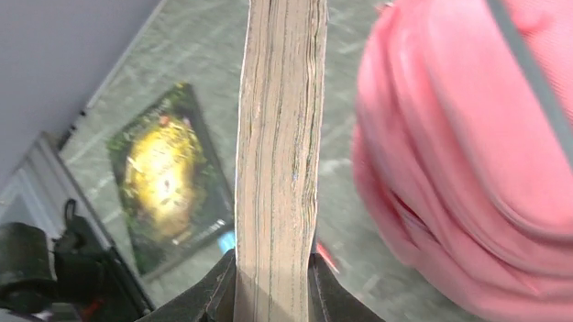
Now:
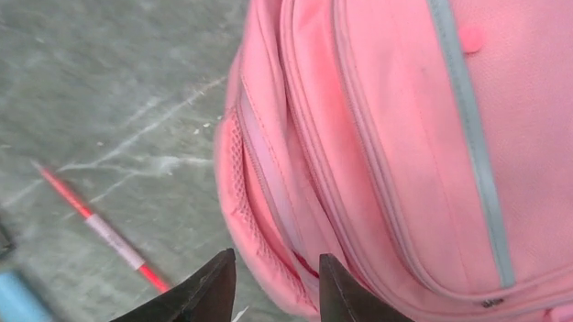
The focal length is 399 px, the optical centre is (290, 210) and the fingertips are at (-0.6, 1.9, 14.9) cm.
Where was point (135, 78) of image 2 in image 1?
[316, 113]
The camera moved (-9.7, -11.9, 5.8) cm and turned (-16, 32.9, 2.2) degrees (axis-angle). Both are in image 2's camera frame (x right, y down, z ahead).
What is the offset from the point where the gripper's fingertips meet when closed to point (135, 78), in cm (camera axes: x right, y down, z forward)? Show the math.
Match in image 1: (316, 113)
Lens distortion: small
Without the rotation = (316, 113) rotated by (16, -32.9, -2.2) degrees = (44, -44)
Shift in y = -44 - 78 = -122 px
Pixels from centre = -44 - 210 = -254 px
Depth = (focal length * move down - pixels from centre * move ahead) / shift = (399 * (-11.9) - (-254) * 5.8) / (-122) = (-4748.1 - (-1473.2)) / (-122) = -3274.9 / (-122) = 26.8 cm
Right of the camera = (x - centre x) * depth / focal length = (135 - 290) * 26.8 / 399 = -10.4 cm
Down from the camera = (y - centre y) * depth / focal length = (78 - 210) * 26.8 / 399 = -8.9 cm
Offset = (right, down, depth) - fingertips = (-10.4, -8.9, 26.8) - (-0.6, 1.9, 14.9) = (-9.8, -10.8, 11.9) cm
Is that point where the fingertips would close? no
